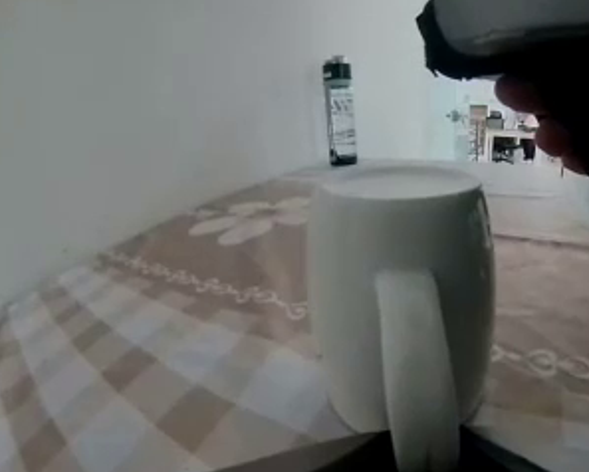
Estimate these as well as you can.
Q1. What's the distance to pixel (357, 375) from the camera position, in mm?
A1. 102

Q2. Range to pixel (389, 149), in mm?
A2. 1161

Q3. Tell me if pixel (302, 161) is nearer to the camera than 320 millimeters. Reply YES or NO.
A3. NO

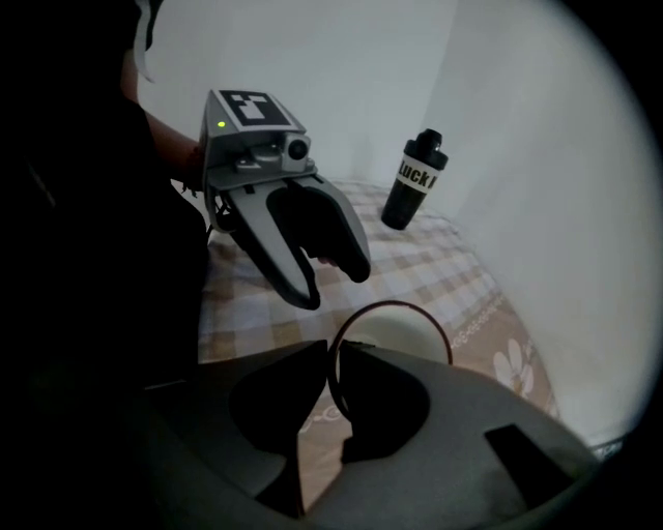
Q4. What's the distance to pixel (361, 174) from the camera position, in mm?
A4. 582

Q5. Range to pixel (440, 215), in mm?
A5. 453

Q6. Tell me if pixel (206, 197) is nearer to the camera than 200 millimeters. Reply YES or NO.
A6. YES

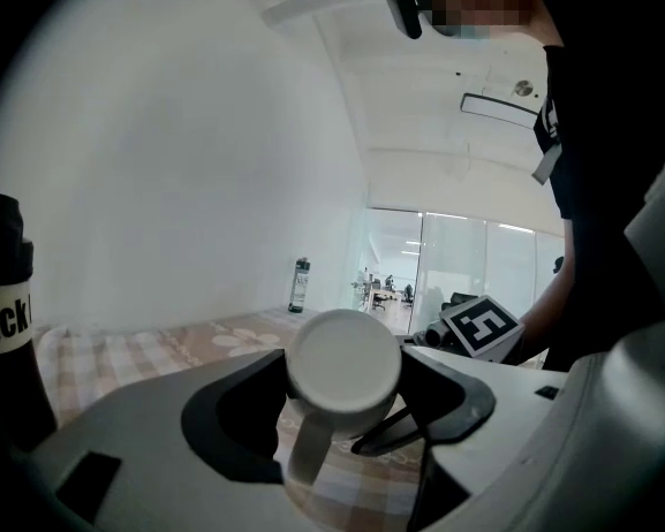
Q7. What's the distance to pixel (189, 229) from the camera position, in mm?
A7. 388

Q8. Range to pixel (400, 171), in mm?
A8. 2467

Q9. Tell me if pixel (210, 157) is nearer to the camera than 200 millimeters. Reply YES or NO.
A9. NO

